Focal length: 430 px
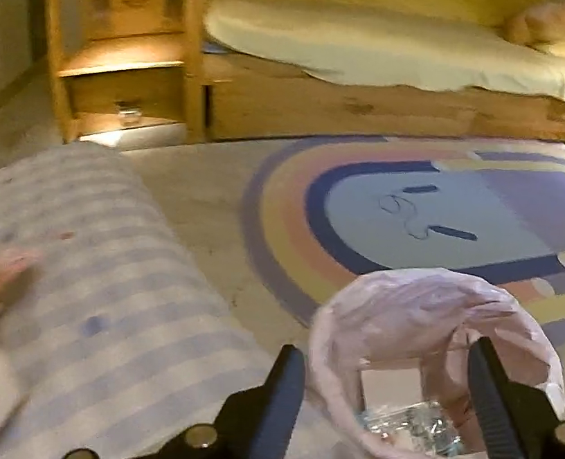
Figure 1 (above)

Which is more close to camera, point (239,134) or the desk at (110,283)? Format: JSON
{"result": "desk at (110,283)"}
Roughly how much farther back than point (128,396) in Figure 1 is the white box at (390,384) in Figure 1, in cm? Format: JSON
{"result_cm": 33.4}
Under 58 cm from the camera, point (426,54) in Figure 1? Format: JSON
{"result": false}
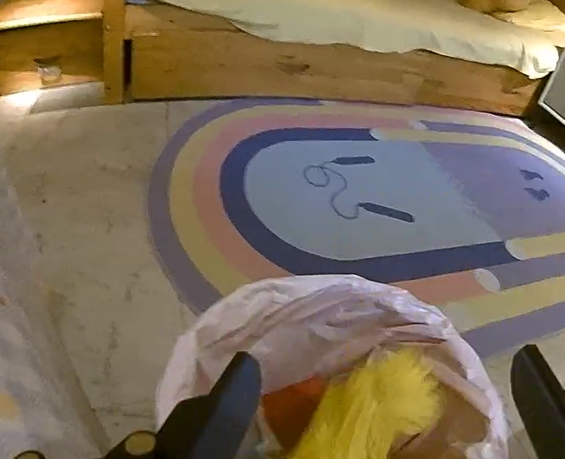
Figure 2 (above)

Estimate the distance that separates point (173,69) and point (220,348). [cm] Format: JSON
{"result_cm": 96.1}
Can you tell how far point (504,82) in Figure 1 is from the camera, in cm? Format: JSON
{"result_cm": 131.9}
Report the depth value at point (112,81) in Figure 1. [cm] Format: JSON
{"result_cm": 129.1}
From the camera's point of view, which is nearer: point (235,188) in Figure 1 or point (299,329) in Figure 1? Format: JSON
{"result": "point (299,329) in Figure 1"}
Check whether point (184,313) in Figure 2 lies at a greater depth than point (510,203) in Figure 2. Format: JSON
{"result": false}
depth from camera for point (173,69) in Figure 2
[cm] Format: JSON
{"result_cm": 110.6}
